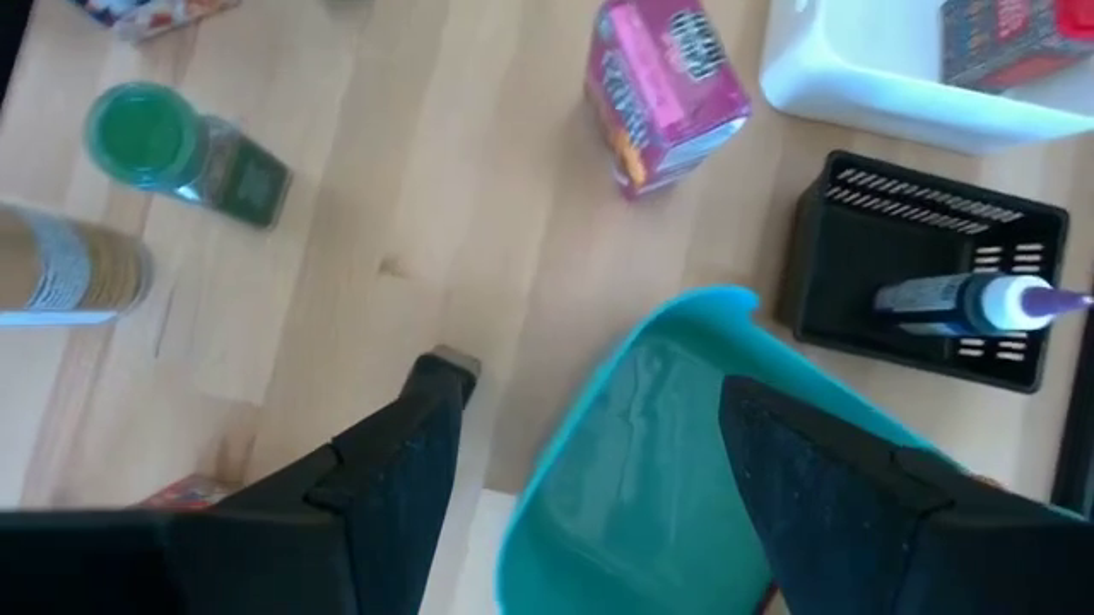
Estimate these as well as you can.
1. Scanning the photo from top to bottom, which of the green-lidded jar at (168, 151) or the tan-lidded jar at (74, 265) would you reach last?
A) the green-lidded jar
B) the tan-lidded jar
B) the tan-lidded jar
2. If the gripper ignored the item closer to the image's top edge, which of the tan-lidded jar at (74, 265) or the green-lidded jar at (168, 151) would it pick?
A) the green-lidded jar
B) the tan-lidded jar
B) the tan-lidded jar
